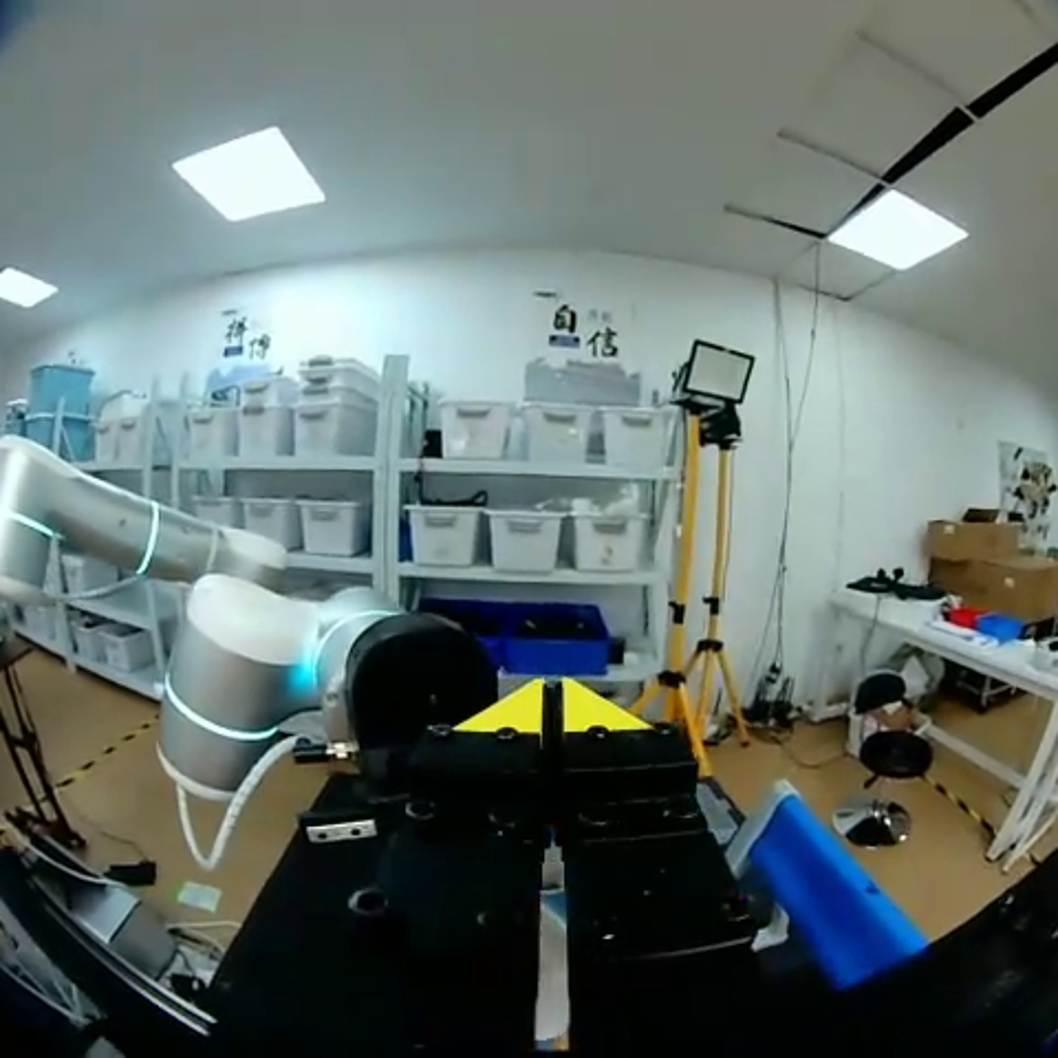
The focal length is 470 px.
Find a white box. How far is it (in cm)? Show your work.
Pixel: (441, 530)
Edges: (413, 535), (477, 535)
Size in pixels = 477 - 413 = 64 px
Real size ≈ 25.2 cm
Distance from the camera = focal length · real size / size in pixels = 470 · 25.2 / 64 = 185.1 cm
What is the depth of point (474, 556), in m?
1.811
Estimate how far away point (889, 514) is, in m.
2.481
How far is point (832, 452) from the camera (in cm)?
243.4
